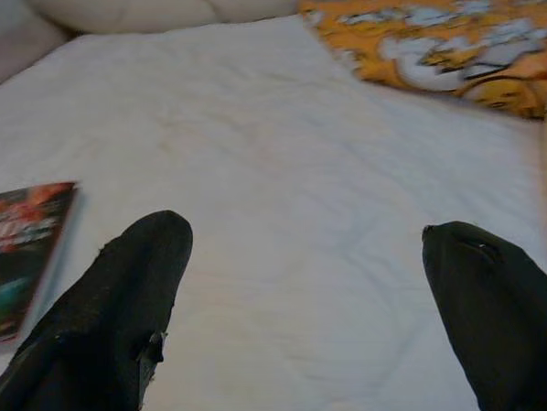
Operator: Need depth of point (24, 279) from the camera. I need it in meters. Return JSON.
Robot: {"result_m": 0.33}
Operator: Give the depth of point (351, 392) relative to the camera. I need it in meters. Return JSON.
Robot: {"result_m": 0.27}
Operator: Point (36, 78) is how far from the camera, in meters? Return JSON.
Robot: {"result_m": 0.83}
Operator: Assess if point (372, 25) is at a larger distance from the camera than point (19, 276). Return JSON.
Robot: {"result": true}
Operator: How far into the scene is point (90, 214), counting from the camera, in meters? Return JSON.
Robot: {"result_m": 0.42}
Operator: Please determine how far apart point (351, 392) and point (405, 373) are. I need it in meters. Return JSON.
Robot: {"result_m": 0.04}
